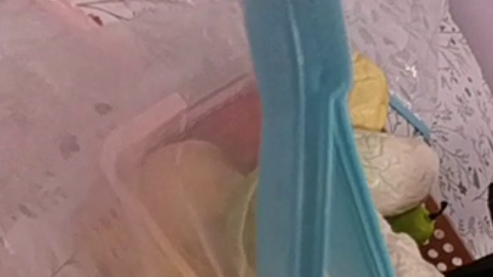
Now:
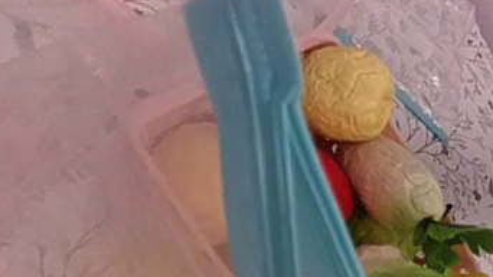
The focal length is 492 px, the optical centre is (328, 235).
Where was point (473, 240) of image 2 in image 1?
moved
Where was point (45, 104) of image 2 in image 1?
out of view
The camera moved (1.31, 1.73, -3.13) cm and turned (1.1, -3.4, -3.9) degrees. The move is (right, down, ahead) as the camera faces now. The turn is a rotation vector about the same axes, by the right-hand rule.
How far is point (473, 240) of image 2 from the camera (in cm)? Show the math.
Match in image 1: it moved, so can't triangulate
Depth by eye ≈ 30.1 cm
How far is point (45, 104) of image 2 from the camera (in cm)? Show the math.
Match in image 1: out of view, so can't triangulate
Depth by eye ≈ 28.5 cm
